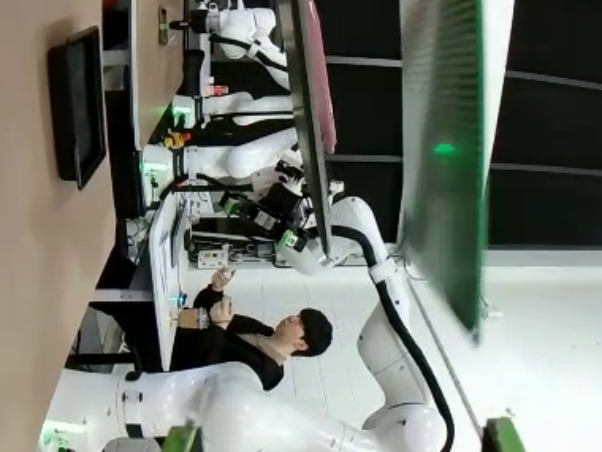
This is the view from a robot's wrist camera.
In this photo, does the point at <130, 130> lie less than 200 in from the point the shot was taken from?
Yes
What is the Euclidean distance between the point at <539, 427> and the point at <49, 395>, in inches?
142.4 in
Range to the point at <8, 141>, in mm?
512 mm
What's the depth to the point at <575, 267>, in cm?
546.5 cm
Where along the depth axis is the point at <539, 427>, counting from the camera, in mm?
3460 mm
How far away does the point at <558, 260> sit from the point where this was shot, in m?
5.498 m
